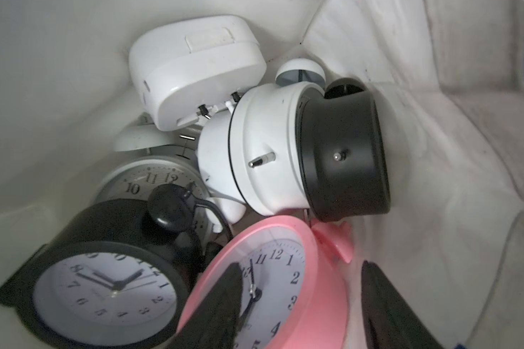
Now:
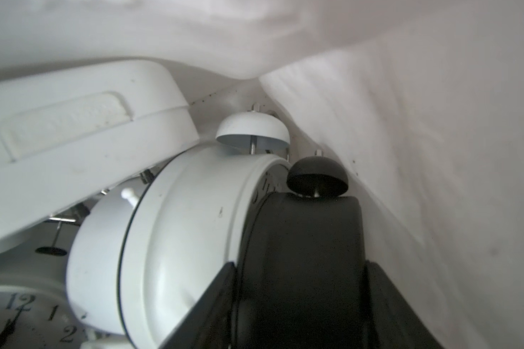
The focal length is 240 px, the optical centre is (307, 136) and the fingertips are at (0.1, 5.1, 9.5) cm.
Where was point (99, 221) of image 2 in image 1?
[211, 126]
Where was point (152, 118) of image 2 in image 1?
[242, 43]
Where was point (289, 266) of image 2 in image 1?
[329, 119]
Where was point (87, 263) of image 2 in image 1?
[208, 146]
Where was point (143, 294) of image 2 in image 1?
[243, 148]
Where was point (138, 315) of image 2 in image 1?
[240, 159]
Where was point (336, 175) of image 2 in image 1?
[356, 84]
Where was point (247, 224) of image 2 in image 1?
[298, 109]
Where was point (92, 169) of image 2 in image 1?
[218, 62]
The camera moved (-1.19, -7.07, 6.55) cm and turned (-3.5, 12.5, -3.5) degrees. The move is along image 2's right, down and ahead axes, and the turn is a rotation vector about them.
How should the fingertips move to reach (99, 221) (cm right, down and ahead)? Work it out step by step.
In image 1: (211, 126)
Lens distortion: small
Corrected for the turn = (211, 126) rotated by (3.5, -12.5, 3.5) degrees = (144, 101)
Disparity in y = 101 - 221 = -120 px
Pixels from centre = 101 - 136 = -35 px
Depth = (focal length × move down - pixels from centre × move ahead) / disparity = (240 × (-7.07) - (-35) × 6.55) / (-120) = (-1696.8 - (-229.25)) / (-120) = -1467.55 / (-120) = 12.2 cm
Right of the camera ≈ -10.6 cm
Down from the camera ≈ 4.0 cm
From the fingertips = (right, down, depth) - fingertips = (-10.6, 4.0, 12.2) - (0.1, 5.1, 9.5) = (-10.7, -1.1, 2.7) cm
Between the fingers? no
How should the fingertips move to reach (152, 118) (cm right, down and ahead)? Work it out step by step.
In image 1: (242, 43)
Lens distortion: small, but non-square pixels can throw off triangulation
Depth ≈ 11.6 cm
Right of the camera = (x - centre x) × depth / focal length = (152 - 307) × 11.6 / 240 = -7.5 cm
Down from the camera = (y - centre y) × depth / focal length = (118 - 136) × 11.6 / 240 = -0.9 cm
From the fingertips = (right, down, depth) - fingertips = (-7.5, -0.9, 11.6) - (0.1, 5.1, 9.5) = (-7.6, -6.0, 2.1) cm
Between the fingers? no
